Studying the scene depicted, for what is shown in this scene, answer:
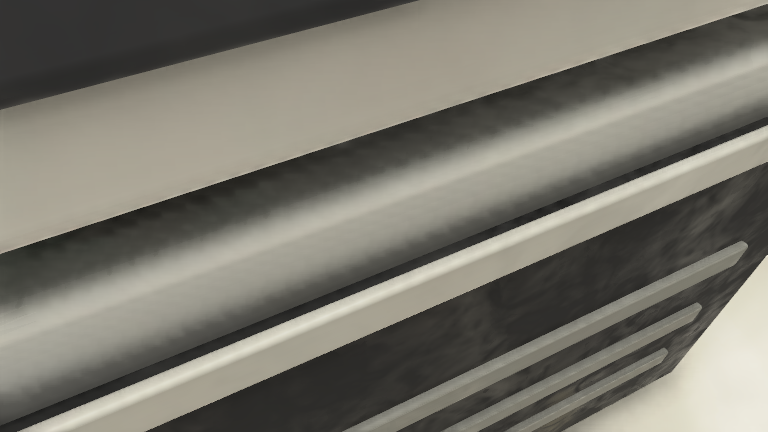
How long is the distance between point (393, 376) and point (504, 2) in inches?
7.17

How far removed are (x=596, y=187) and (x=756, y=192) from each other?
0.410 ft

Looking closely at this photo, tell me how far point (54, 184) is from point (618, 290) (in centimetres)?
29.8

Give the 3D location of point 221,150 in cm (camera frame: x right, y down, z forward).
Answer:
(-5.1, -2.0, 13.0)

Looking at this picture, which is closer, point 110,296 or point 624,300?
point 110,296

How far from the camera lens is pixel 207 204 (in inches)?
6.69

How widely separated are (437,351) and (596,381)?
0.850 feet

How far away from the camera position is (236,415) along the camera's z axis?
0.187 metres

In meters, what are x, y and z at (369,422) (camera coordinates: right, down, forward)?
(-0.008, 0.121, 0.245)

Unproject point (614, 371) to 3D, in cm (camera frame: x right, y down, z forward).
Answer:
(22.1, 14.9, 40.2)

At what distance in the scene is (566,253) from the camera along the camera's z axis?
0.702 ft

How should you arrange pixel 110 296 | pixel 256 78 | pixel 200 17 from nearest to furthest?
pixel 200 17
pixel 256 78
pixel 110 296

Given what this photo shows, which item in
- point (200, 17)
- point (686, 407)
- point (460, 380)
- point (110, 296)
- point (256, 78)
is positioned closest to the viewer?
point (200, 17)

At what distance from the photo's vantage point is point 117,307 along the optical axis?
0.499ft

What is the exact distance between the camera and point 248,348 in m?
0.161

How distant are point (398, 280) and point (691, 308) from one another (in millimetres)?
321

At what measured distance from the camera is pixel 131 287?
151 millimetres

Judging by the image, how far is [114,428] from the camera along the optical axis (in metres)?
0.156

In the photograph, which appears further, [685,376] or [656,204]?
[685,376]

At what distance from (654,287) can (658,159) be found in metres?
0.102

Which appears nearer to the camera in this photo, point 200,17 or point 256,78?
point 200,17

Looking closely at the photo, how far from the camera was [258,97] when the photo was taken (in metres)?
0.124

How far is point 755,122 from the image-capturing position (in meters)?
0.249
